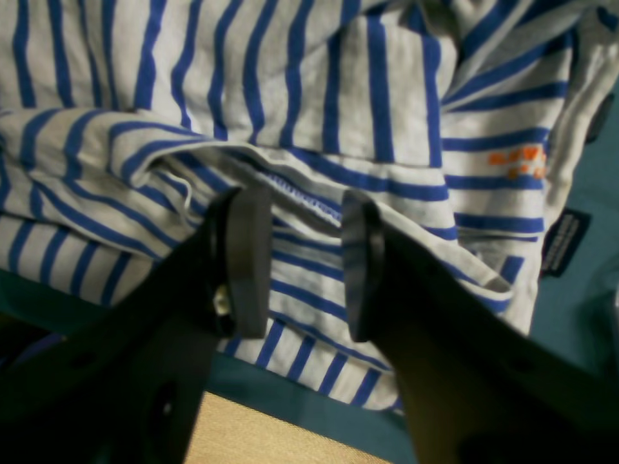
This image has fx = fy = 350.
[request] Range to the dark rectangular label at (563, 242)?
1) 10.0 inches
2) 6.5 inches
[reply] 2) 6.5 inches
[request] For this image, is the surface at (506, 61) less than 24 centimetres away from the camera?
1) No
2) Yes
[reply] 2) Yes
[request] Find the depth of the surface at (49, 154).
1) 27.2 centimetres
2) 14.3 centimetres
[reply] 2) 14.3 centimetres
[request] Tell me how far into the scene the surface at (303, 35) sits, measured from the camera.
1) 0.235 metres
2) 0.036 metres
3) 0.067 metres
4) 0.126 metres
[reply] 4) 0.126 metres
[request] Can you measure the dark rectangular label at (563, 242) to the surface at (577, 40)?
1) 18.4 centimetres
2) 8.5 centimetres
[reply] 2) 8.5 centimetres
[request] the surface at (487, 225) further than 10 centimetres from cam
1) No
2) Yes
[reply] 2) Yes
